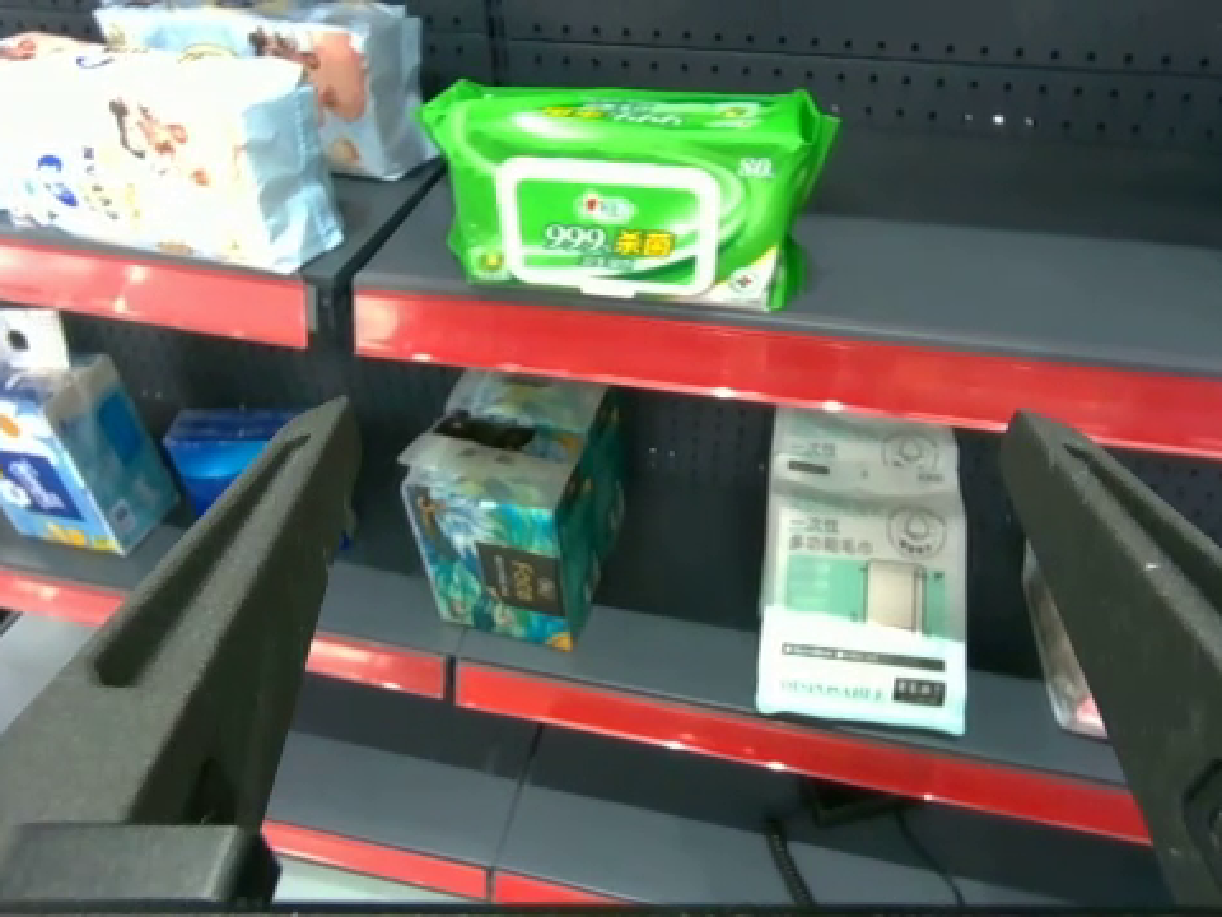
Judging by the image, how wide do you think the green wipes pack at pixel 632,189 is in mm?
106mm.
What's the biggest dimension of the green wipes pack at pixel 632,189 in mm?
179mm.
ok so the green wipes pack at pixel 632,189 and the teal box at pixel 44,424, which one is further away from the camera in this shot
The teal box.
